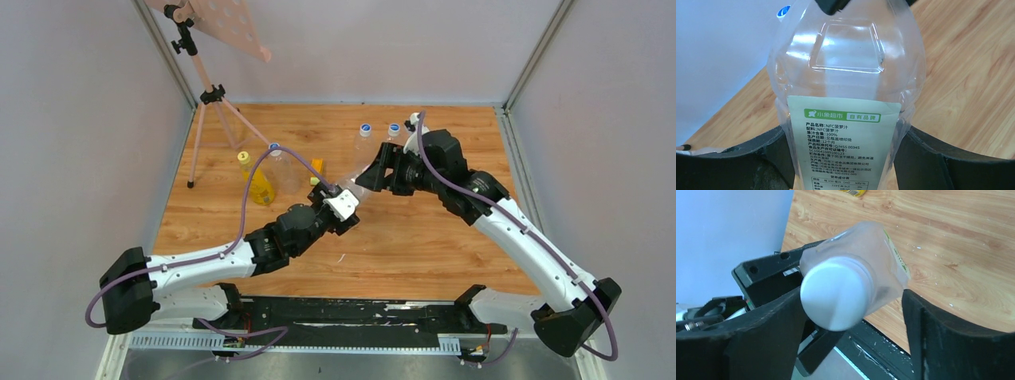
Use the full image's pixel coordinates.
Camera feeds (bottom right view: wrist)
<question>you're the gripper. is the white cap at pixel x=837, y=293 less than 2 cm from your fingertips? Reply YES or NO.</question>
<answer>NO</answer>
